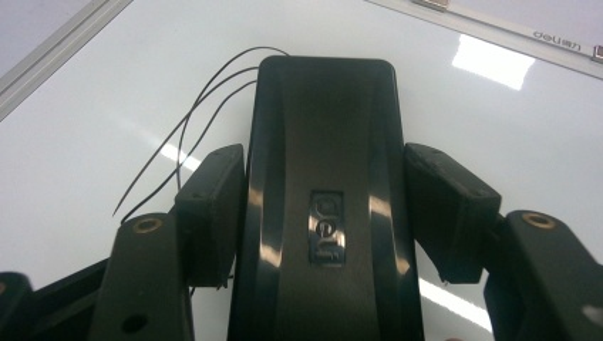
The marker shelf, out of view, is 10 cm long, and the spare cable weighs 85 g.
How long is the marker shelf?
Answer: The marker shelf is 10 cm long.
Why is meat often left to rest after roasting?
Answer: Resting lets the juices settle back through the meat, so less runs out when it is cut.
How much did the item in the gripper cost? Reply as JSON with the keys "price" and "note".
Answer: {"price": null, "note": "The price can't be told from the photo."}
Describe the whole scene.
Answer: A black gripper is holding a black whiteboard eraser with a logo over a glossy whiteboard. A few thin, curving black lines are drawn on the board to the left of the eraser. Bright reflections show on the board, and parts of its frame are visible at the top corners.
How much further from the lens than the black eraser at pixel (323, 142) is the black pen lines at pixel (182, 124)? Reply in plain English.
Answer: Roughly 1.9 in farther from the camera.
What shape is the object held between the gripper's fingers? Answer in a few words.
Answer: A long rounded rectangle
